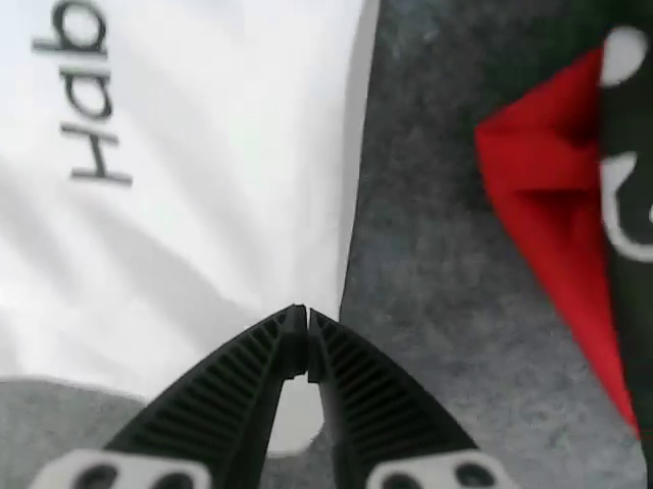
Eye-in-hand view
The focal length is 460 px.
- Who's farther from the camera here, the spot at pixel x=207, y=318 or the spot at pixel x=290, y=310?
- The spot at pixel x=207, y=318.
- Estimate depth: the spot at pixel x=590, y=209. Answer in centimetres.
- About 12 centimeters.
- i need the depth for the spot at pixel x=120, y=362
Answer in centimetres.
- About 17 centimeters.
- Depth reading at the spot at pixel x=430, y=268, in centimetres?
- About 15 centimeters.
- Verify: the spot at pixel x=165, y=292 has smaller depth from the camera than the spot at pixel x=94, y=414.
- Yes.
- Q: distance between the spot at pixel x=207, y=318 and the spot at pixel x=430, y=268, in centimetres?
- About 8 centimeters.
